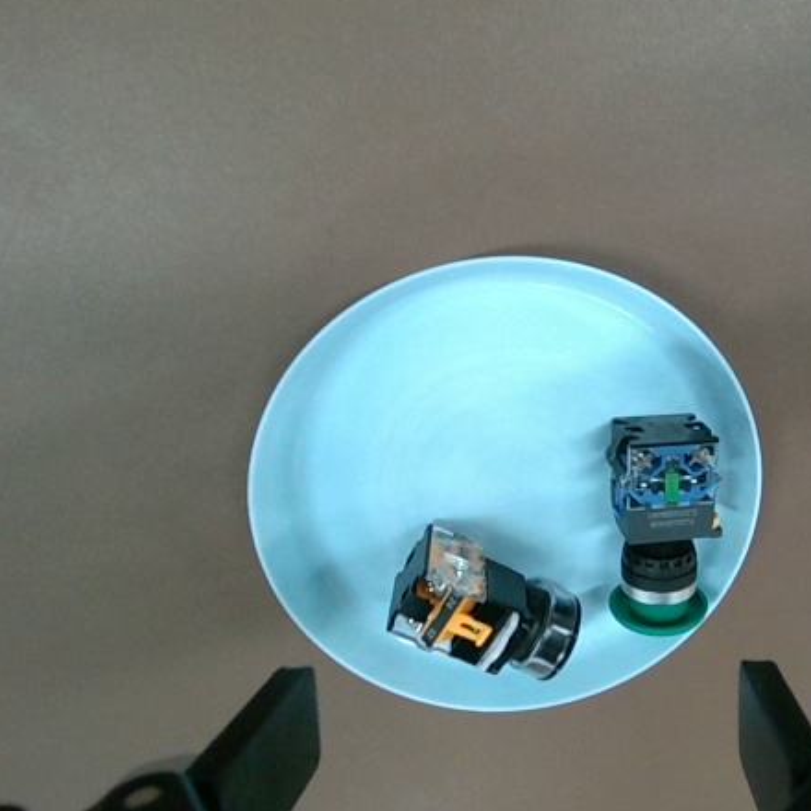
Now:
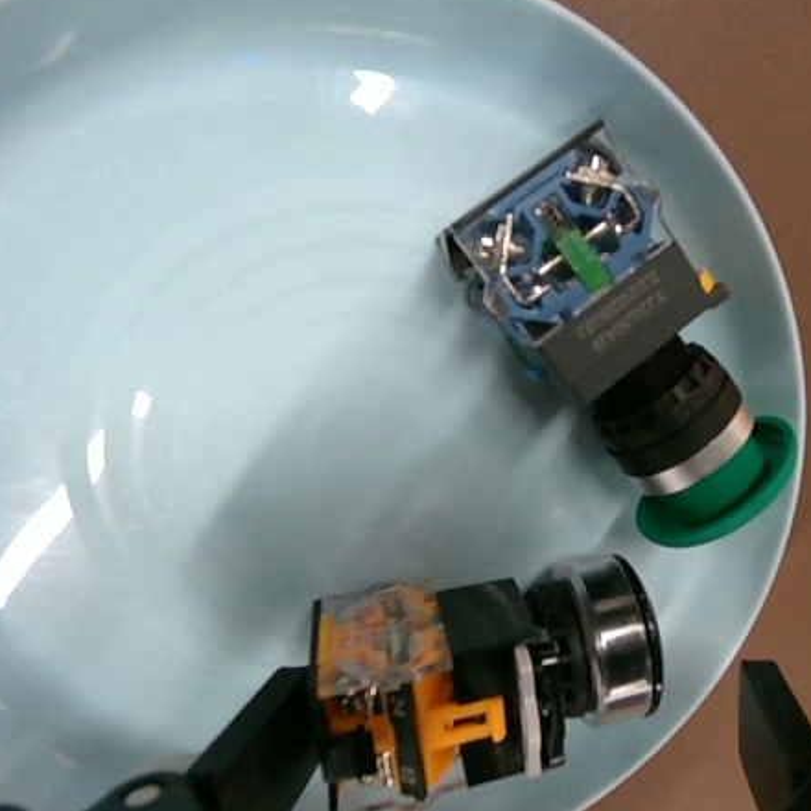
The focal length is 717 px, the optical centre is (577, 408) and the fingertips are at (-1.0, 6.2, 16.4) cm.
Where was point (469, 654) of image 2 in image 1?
[494, 601]
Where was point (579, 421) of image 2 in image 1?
[614, 533]
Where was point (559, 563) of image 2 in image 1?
[547, 582]
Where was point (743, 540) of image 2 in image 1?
[647, 642]
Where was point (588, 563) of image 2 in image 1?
[563, 593]
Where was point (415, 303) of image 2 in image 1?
[583, 439]
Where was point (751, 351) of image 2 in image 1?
[714, 559]
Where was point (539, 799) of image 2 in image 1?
[470, 683]
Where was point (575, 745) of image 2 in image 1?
[504, 671]
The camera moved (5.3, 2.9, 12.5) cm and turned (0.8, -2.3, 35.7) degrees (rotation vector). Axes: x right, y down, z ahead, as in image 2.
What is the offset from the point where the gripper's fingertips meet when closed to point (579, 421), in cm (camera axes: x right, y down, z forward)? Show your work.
In image 1: (614, 533)
Lens distortion: small
Corrected for the turn = (614, 533) rotated by (-0.8, 2.3, -35.7) degrees = (711, 489)
Shift in x = 711 − 579 = 132 px
Pixels from centre = 711 − 577 = 134 px
Depth = (focal length × move right − pixels from centre × move ahead) ÷ shift = (717 × 5.3 − 134 × 12.5) ÷ 132 = (3800.1 − 1675) ÷ 132 = 2125.1 ÷ 132 = 16.1 cm
Right of the camera = (x − centre x) × depth ÷ focal length = (579 − 577) × 16.1 ÷ 717 = 0.0 cm
Down from the camera = (y − centre y) × depth ÷ focal length = (421 − 408) × 16.1 ÷ 717 = 0.3 cm
Offset = (right, down, depth) − fingertips = (0.0, 0.3, 16.1) − (-1.0, 6.2, 16.4) = (1.0, -5.9, -0.3) cm
Between the fingers? no
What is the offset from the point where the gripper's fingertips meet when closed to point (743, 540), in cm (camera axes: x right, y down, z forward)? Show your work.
In image 1: (647, 642)
Lens distortion: small
Corrected for the turn = (647, 642) rotated by (-0.8, 2.3, -35.7) degrees = (803, 560)
Shift in x = 803 − 743 = 60 px
Pixels from centre = 803 − 577 = 226 px
Depth = (focal length × move right − pixels from centre × move ahead) ÷ shift = (717 × 5.3 − 226 × 12.5) ÷ 60 = (3800.1 − 2825) ÷ 60 = 975.1 ÷ 60 = 16.3 cm
Right of the camera = (x − centre x) × depth ÷ focal length = (743 − 577) × 16.3 ÷ 717 = 3.8 cm
Down from the camera = (y − centre y) × depth ÷ focal length = (540 − 408) × 16.3 ÷ 717 = 3.0 cm
Offset = (right, down, depth) − fingertips = (3.8, 3.0, 16.3) − (-1.0, 6.2, 16.4) = (4.8, -3.2, -0.1) cm
Between the fingers? no
